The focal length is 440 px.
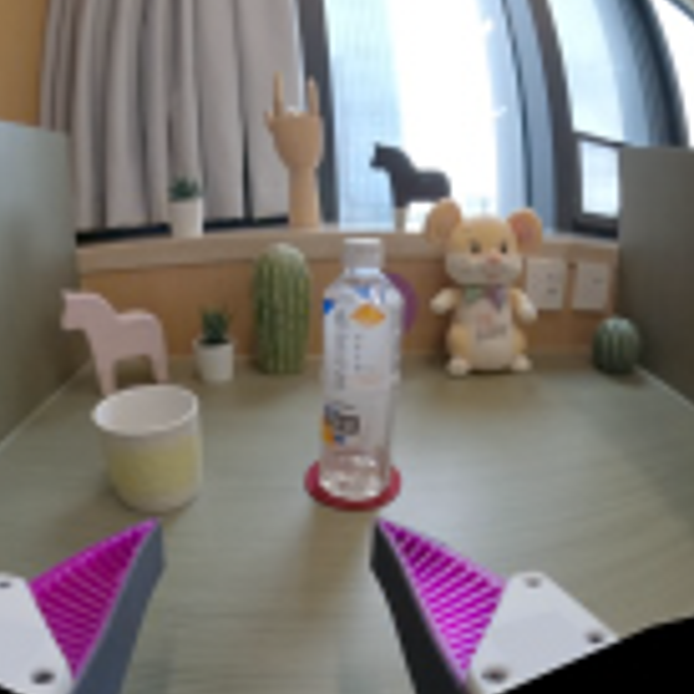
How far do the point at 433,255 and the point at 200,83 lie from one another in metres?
0.630

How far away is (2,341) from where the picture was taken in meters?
0.417

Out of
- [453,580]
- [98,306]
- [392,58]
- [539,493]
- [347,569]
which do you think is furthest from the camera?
[392,58]

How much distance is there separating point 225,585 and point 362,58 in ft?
4.322

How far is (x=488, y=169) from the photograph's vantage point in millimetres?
1304

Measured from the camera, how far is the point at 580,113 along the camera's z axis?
3.969 ft

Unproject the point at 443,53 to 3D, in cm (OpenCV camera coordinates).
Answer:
(35.4, -91.5, 115.0)

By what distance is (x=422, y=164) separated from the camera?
1.246 meters

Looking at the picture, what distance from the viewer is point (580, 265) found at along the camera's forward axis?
0.733 meters

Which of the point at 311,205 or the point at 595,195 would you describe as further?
the point at 595,195

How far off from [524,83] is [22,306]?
153.2cm

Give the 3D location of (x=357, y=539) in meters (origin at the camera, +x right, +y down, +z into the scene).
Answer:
(0.013, 0.151, 0.330)

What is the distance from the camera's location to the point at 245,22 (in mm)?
800

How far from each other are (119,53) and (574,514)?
1.129 meters

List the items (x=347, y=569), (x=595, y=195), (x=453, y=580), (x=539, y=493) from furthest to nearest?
(x=595, y=195)
(x=539, y=493)
(x=347, y=569)
(x=453, y=580)

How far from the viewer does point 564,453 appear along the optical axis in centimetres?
44.5

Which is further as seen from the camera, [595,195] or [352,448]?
[595,195]

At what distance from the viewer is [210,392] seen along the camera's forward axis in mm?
589

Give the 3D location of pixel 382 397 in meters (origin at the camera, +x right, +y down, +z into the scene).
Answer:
(0.029, 0.039, 0.345)

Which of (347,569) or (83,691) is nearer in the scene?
(83,691)

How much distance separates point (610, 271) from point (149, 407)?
820 mm

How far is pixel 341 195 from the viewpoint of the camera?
1.213m

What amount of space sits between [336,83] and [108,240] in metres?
0.769
